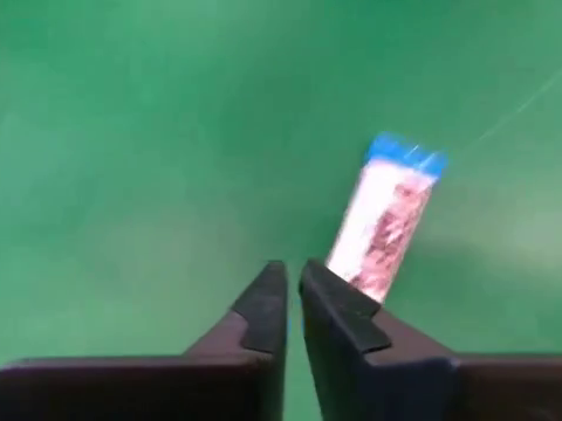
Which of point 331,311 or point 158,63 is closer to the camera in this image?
point 331,311

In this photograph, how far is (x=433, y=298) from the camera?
18.0 cm

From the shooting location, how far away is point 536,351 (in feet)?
0.57

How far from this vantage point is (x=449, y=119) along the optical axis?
177mm

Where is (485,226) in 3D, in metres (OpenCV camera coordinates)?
(0.092, 0.007, 0.176)

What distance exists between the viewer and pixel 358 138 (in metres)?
0.18

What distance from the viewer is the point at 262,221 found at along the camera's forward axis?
0.633ft

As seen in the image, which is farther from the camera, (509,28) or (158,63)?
(158,63)

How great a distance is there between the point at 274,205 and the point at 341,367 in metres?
0.13

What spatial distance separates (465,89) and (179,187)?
0.14 metres

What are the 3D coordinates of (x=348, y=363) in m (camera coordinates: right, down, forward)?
(0.011, 0.026, 0.065)

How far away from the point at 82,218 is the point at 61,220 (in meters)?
0.01

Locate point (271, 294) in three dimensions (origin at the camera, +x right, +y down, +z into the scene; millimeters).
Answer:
(-2, 17, 80)

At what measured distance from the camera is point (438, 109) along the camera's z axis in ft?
0.58

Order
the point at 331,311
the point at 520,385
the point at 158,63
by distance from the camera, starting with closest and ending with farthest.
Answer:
1. the point at 520,385
2. the point at 331,311
3. the point at 158,63

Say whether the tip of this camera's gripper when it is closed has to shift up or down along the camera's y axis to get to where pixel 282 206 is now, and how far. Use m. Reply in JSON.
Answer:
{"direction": "up", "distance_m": 0.021}

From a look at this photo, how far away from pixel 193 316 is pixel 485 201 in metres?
0.15

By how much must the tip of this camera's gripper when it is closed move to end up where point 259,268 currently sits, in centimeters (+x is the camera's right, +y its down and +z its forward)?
(-1.6, 1.1, 8.5)

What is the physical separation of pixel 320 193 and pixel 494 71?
9.4cm

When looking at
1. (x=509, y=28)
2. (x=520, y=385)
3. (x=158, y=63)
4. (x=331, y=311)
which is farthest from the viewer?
(x=158, y=63)

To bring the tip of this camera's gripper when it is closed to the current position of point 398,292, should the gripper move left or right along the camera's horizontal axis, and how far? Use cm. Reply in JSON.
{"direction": "right", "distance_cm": 5.1}

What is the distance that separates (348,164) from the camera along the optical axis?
18.5 centimetres

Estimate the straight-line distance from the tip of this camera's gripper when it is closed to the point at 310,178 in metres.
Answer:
0.09

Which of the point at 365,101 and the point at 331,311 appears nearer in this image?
the point at 331,311

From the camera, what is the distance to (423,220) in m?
0.18

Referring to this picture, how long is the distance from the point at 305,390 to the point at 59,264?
0.15 metres

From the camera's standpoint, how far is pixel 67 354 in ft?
0.71
